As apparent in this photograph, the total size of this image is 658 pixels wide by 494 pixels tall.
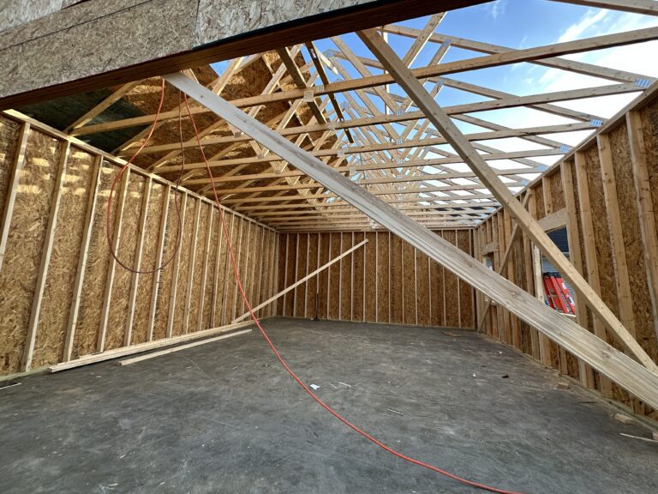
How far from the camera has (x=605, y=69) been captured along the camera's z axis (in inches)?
121

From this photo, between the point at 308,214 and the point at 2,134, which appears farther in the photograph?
the point at 308,214

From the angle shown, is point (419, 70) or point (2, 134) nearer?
point (419, 70)

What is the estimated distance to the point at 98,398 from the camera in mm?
2969

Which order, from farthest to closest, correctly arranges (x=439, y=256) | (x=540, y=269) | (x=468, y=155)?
(x=540, y=269)
(x=468, y=155)
(x=439, y=256)

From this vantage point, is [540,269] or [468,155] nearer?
[468,155]

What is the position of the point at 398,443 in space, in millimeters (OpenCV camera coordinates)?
(574, 1617, 2262)

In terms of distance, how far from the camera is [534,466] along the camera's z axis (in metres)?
2.03

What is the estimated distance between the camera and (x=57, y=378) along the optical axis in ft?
11.7

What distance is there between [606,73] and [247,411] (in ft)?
17.4

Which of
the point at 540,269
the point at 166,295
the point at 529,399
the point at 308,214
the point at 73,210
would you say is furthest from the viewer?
the point at 308,214

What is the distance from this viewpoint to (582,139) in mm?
3850

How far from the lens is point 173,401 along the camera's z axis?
291 cm

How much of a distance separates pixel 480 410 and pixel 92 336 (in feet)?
19.2

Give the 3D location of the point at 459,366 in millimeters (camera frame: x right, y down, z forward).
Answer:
(2171, 1986, 4570)

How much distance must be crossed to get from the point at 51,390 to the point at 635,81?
23.9 feet

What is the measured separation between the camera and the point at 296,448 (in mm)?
2160

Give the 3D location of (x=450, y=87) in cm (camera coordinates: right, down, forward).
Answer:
(189, -248, 430)

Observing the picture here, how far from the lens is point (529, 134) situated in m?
3.75

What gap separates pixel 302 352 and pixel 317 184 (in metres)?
3.53

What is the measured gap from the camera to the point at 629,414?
2.93 metres

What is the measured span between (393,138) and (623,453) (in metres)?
4.59

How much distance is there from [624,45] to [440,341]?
5900mm
